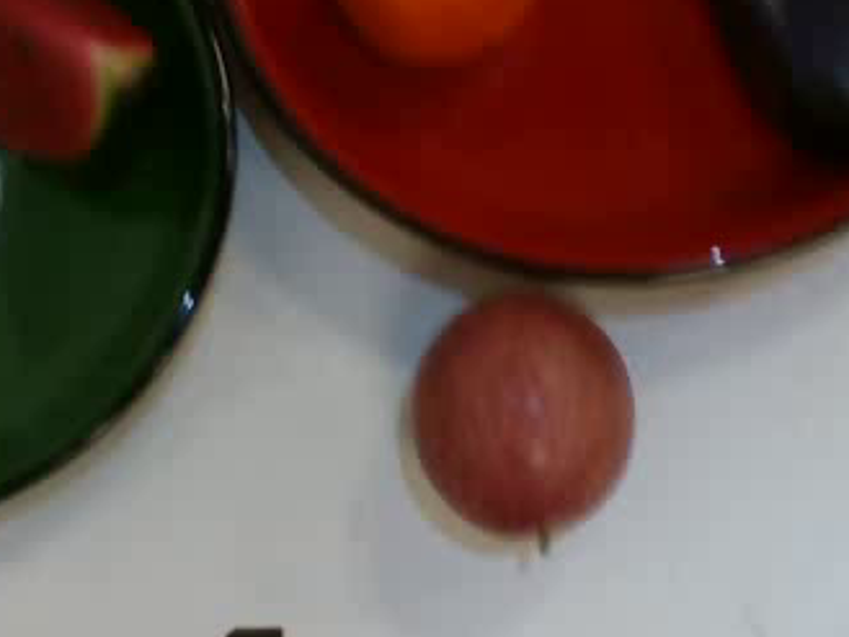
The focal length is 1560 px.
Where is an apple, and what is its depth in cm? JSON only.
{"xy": [522, 408], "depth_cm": 40.7}
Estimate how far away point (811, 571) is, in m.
0.438
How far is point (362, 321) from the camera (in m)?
0.470
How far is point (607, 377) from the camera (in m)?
0.416
